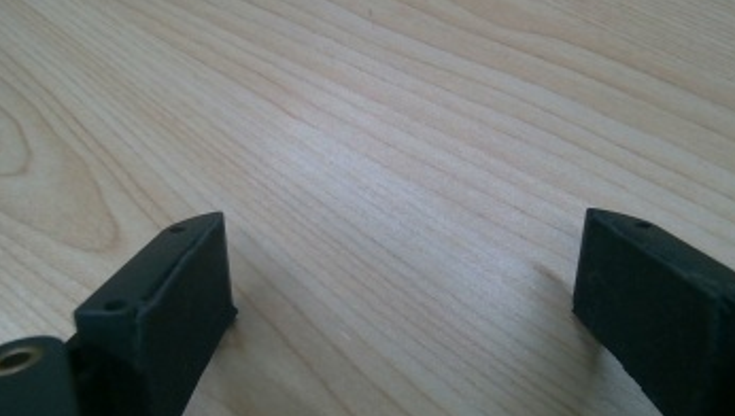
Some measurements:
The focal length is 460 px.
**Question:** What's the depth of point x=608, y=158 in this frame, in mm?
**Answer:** Close to 121 millimeters.

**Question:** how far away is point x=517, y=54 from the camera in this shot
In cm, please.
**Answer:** Its depth is about 13.9 centimeters.

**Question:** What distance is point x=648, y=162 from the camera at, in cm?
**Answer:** Point x=648, y=162 sits about 12.1 centimeters away.

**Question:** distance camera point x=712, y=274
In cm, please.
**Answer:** Point x=712, y=274 sits about 6.3 centimeters away.

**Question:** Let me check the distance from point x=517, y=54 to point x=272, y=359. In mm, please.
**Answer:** Looks like 110 millimeters.

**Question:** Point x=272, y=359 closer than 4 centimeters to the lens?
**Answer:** no

